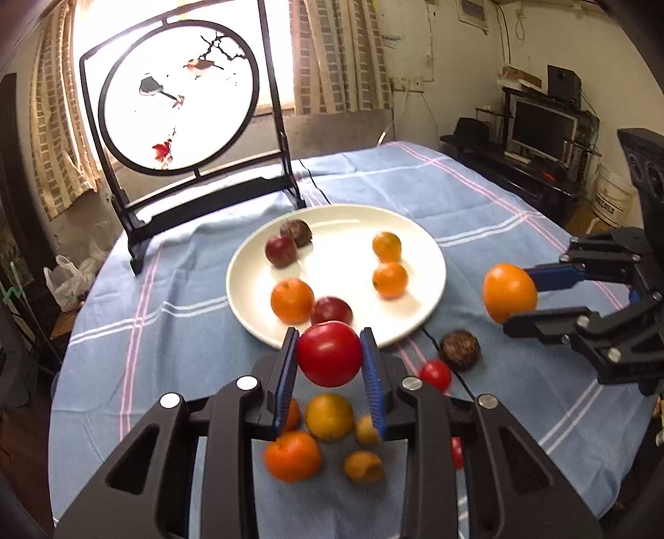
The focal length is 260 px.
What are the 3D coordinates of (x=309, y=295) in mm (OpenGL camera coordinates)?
(-19, -23, -251)

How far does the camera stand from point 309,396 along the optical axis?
0.20m

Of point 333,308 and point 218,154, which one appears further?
point 218,154

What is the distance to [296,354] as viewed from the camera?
107 millimetres

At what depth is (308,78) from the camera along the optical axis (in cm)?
79.2

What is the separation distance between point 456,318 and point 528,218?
30.2cm

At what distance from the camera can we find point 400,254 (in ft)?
1.01

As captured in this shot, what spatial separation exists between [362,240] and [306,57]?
0.89 m

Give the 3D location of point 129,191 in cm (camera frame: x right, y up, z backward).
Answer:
(-95.4, 39.1, -90.3)

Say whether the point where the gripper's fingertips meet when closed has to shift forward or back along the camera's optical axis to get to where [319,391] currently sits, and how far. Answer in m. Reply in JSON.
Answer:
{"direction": "forward", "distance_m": 0.078}

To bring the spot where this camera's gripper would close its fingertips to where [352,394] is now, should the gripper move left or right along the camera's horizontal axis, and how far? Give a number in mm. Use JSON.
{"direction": "right", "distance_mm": 22}

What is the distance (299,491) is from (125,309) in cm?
35.1

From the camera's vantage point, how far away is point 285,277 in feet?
1.04

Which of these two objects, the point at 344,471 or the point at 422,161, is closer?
the point at 344,471

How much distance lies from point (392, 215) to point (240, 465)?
35.4 centimetres

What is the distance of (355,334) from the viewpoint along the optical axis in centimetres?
11.3

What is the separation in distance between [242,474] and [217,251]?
1.292 ft

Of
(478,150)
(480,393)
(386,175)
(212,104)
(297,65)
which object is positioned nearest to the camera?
(480,393)

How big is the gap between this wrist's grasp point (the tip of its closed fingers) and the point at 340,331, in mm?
25

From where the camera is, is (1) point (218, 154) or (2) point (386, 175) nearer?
(1) point (218, 154)

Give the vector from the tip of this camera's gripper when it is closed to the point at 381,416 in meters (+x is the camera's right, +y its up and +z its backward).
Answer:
(0.017, -0.011, 0.061)

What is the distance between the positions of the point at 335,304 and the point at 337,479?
0.15 meters

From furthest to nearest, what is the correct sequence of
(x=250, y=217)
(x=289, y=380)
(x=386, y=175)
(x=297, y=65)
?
(x=297, y=65)
(x=386, y=175)
(x=250, y=217)
(x=289, y=380)

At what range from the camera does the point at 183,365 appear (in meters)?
0.23

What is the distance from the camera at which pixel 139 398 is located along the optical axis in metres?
0.20

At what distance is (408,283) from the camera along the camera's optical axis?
0.943 feet

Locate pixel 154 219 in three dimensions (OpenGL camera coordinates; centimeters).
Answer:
(-34.3, 10.4, -41.2)
